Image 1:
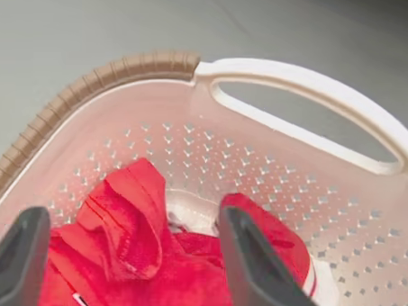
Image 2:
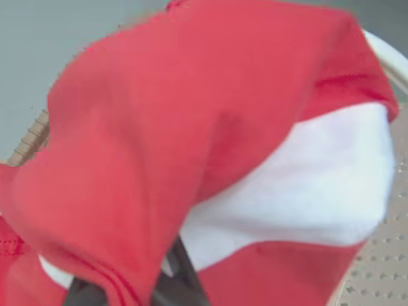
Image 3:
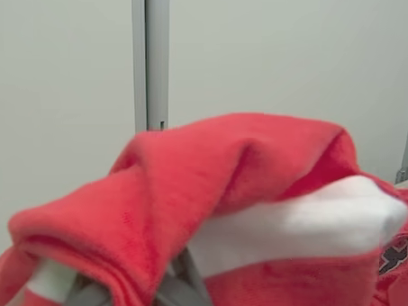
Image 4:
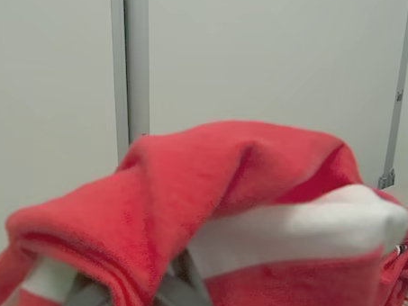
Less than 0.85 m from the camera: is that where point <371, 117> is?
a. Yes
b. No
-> b
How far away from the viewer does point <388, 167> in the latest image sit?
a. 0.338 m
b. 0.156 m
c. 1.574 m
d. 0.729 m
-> c
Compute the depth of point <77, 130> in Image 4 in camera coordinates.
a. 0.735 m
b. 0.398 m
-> a
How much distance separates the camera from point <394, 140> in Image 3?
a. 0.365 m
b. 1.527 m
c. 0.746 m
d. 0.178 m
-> b
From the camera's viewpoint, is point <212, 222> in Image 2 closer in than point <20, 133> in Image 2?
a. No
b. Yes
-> b
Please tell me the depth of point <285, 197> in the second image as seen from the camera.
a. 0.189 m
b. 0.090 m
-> b
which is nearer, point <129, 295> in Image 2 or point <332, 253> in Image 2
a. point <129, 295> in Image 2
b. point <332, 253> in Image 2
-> a
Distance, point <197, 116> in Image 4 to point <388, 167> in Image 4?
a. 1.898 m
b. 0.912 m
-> b
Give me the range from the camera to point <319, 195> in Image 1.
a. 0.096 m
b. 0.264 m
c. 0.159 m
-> b
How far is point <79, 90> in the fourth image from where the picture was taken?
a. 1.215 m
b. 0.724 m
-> b
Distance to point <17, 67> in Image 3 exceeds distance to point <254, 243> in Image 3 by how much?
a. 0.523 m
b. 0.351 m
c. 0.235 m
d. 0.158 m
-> a
